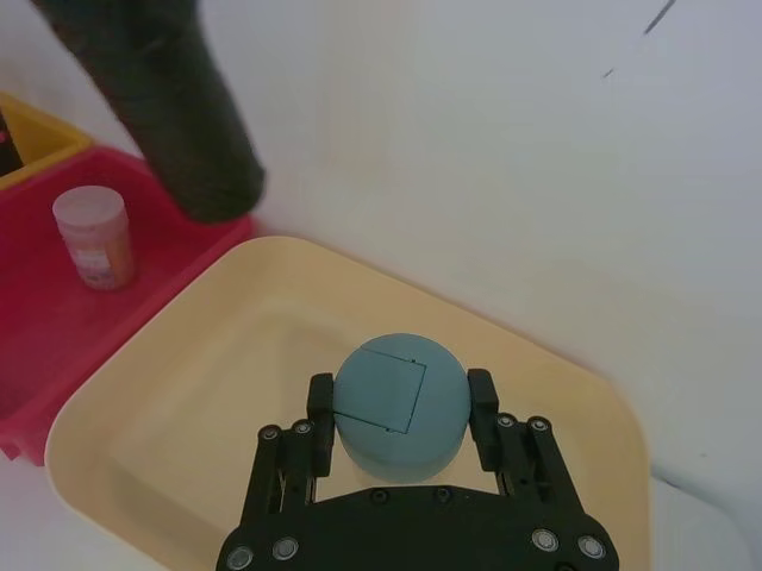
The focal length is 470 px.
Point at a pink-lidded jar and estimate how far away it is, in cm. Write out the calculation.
Location: (91, 214)
Edge pixels: (81, 187), (115, 288)
Span in pixels = √((115 − 81)² + (288 − 187)²) = 107 px
True span ≈ 8.9 cm
Distance = focal length × true span / span in pixels = 470 × 8.9 / 107 = 39.1 cm
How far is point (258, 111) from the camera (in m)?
0.358
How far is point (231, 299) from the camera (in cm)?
39.9
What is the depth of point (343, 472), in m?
0.351
